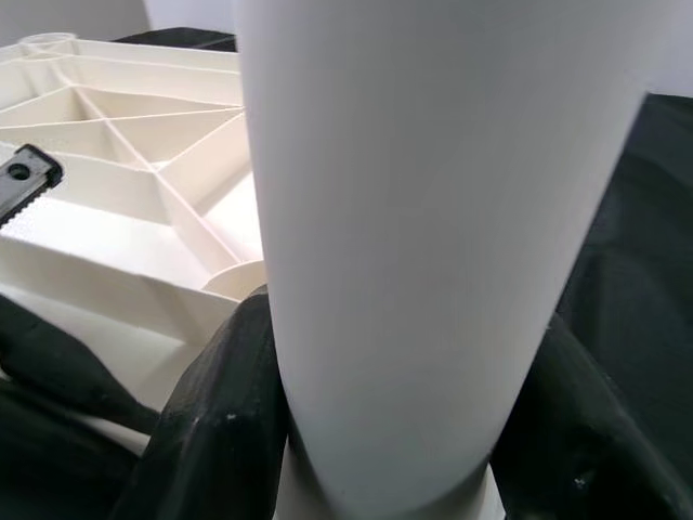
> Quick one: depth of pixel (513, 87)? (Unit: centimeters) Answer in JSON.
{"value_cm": 4.5}
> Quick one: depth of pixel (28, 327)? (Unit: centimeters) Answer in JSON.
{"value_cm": 11.9}
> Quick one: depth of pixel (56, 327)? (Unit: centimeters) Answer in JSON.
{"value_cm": 12.3}
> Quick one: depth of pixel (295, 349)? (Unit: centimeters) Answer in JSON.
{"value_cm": 5.7}
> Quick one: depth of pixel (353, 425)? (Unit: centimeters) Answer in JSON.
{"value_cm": 5.6}
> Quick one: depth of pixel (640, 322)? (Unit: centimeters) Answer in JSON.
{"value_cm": 18.1}
